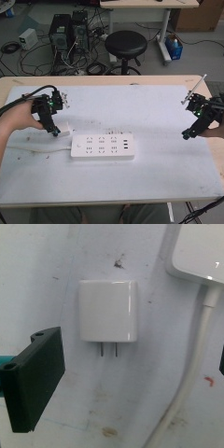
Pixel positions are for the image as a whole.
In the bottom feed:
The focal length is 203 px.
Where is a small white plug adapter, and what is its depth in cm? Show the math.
Pixel: (107, 310)
Edges: (107, 281), (107, 342)
Size in the image = 342 - 281 = 61 px
True size ≈ 4.8 cm
Distance from the camera = focal length × true size / size in the image = 203 × 4.8 / 61 = 16.0 cm
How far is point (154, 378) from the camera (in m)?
0.20
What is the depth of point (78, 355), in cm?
19.7
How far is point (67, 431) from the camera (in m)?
0.21
